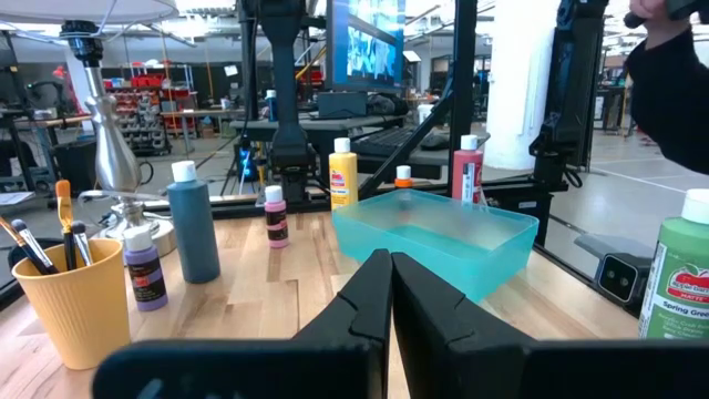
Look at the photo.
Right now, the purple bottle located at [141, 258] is 41.5 centimetres from the gripper tips.
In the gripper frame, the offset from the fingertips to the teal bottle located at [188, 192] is 22.7 centimetres left, 8.8 centimetres down and 33.7 centimetres forward.
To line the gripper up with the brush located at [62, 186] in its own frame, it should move 29.7 centimetres left and 4.7 centimetres down.
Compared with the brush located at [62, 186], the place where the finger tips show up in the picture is lower.
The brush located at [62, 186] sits 38.0 centimetres from the gripper's fingertips.
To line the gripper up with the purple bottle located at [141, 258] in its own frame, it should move 26.8 centimetres left and 15.2 centimetres down.
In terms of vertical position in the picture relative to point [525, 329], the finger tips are further up.
